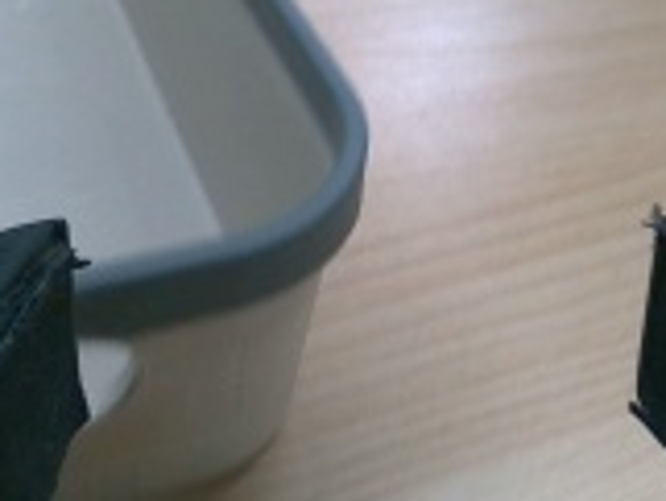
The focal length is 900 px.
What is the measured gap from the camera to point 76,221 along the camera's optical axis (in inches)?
10.53

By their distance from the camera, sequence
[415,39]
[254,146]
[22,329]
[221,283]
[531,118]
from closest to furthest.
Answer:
1. [22,329]
2. [221,283]
3. [254,146]
4. [531,118]
5. [415,39]

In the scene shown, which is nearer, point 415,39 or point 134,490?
point 134,490

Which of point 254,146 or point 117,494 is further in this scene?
point 254,146

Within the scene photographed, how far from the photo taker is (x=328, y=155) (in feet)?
0.597

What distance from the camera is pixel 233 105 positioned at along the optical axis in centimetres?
23.8

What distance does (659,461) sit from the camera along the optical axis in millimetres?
235

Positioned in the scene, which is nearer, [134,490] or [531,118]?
[134,490]

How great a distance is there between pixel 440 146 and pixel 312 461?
13.2cm

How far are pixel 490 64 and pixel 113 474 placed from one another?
0.226 metres

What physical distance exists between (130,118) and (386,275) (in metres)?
0.107

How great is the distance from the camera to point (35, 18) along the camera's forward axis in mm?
339

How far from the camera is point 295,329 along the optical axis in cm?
18.8

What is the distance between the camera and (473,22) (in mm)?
370

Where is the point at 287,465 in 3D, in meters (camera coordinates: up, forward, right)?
(-0.053, 0.221, -0.012)

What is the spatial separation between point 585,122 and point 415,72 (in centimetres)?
6.4

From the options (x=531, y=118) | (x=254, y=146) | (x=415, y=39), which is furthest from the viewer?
(x=415, y=39)

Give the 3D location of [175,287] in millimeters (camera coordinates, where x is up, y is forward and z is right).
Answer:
(-6, 146, -26)

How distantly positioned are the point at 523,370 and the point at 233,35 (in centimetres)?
11.9

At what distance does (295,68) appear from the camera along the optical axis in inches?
7.73

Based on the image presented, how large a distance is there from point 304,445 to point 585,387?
0.260ft

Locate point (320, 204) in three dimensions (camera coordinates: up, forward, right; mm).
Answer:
(8, 155, -2)

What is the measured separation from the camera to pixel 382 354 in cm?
24.8
